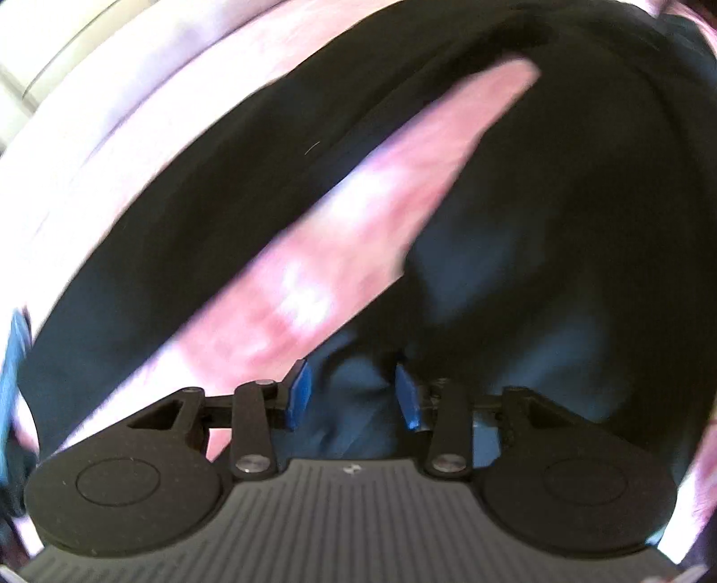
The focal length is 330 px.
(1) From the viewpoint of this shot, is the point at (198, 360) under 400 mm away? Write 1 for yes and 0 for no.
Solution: 1
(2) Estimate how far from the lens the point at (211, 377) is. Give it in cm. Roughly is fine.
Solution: 20 cm
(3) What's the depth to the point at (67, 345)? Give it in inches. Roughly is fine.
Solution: 10 in
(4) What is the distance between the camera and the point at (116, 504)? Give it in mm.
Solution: 41 mm
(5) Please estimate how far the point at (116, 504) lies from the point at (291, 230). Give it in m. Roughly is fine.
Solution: 0.19 m
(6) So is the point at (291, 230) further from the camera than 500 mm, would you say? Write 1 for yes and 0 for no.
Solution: 0
